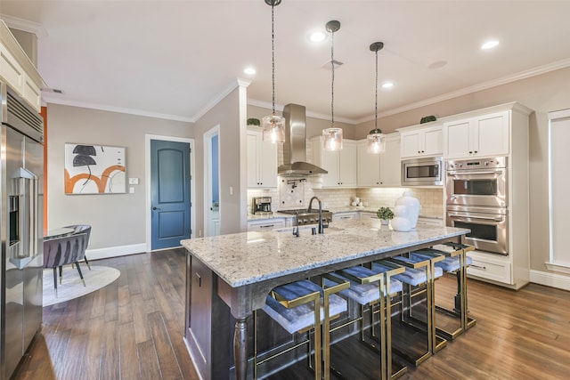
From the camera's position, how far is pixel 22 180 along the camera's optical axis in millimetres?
1849

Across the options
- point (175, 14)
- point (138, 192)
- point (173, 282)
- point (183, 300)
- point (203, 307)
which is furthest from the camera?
point (138, 192)

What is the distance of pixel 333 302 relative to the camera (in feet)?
5.21

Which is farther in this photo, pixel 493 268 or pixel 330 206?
pixel 330 206

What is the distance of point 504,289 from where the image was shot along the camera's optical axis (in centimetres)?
330

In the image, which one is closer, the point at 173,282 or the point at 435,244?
the point at 435,244

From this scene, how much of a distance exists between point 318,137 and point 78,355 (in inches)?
174

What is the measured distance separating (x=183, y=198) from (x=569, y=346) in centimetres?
574

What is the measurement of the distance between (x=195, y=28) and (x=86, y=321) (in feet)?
9.92

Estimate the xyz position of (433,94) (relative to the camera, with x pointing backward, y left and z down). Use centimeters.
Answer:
(-429, -243, -156)

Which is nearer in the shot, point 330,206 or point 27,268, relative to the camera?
point 27,268

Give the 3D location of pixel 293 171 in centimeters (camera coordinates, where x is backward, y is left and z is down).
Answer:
(-427, -14, -31)

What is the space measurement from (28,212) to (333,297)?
231cm

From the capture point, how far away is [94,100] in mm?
4367

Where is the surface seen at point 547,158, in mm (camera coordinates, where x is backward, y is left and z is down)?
(-3371, -3387, -402)

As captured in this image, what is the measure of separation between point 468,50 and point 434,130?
1.41 m

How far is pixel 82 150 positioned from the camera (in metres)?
4.51

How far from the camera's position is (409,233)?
236 centimetres

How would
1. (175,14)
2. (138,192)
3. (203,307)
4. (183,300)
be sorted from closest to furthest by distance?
1. (203,307)
2. (175,14)
3. (183,300)
4. (138,192)

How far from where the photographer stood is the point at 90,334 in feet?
7.75

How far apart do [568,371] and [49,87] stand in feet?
20.8

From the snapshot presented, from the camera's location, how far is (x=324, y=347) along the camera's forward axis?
1508mm

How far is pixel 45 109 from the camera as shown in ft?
14.1
